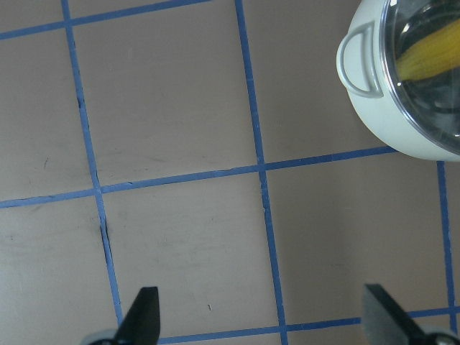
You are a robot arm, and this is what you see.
The corn: how far in front of the fingers, along the direction the hand points? Roughly is fine. 0.21 m.
Am I, at my fingertips, closer than 0.8 m to the lid? Write 1 for yes and 0 for no. 1
how much to move the arm left or right and up or down so it lines up with the corn
Roughly is fine. Right: 0.20 m, up: 0.16 m.
